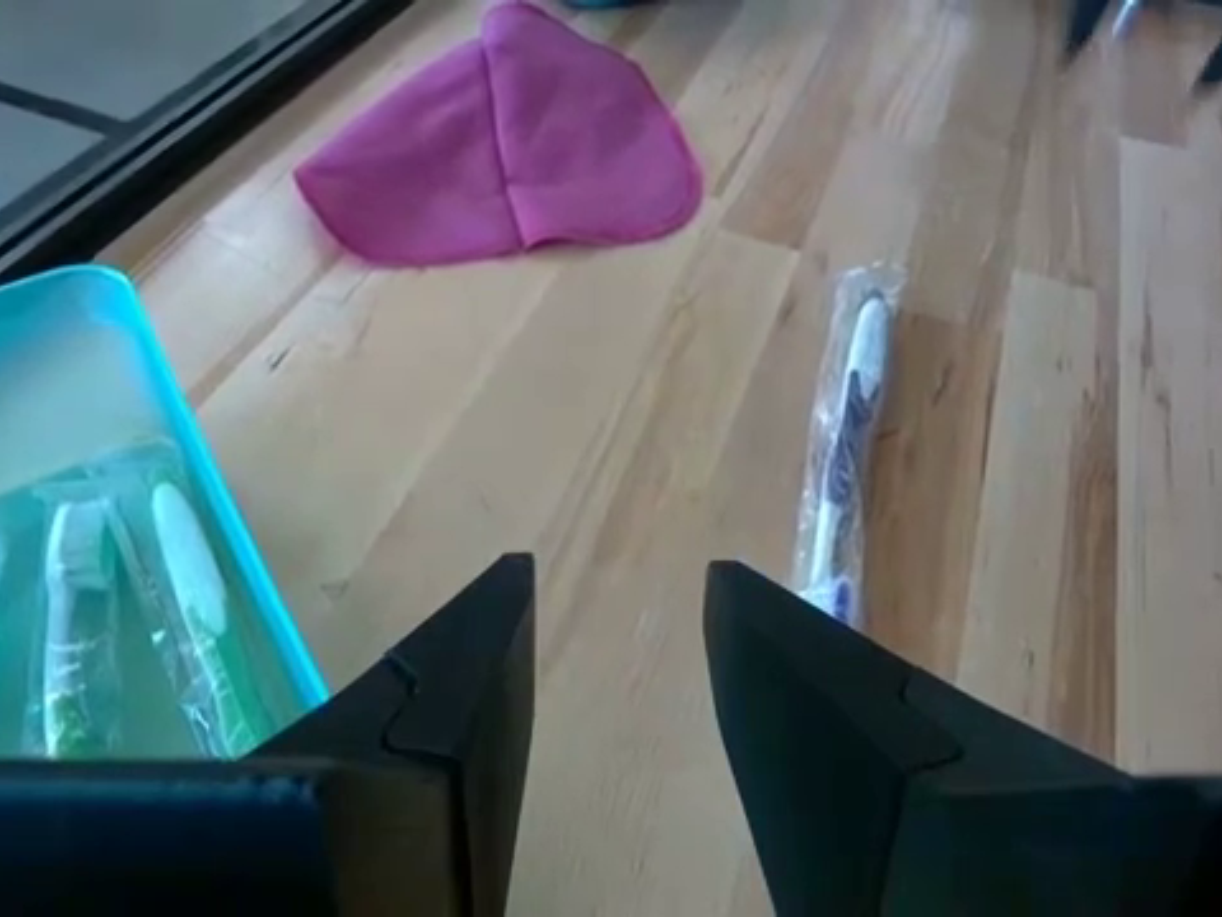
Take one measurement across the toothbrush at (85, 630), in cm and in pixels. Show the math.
Actual span ≈ 1.7 cm
Endpoints: (48, 629), (111, 631)
Span in the image = sqrt((111 - 48)^2 + (631 - 629)^2) = 63 px
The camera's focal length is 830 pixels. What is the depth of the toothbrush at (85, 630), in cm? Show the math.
Depth = focal length * actual span / span in the image = 830 * 1.7 / 63 = 22.4 cm
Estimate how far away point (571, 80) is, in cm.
42.4
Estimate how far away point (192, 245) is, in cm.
35.6
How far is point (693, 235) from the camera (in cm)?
36.9
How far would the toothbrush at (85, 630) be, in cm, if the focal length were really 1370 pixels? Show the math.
Depth = focal length * actual span / span in the image = 1370 * 1.7 / 63 = 37.0 cm
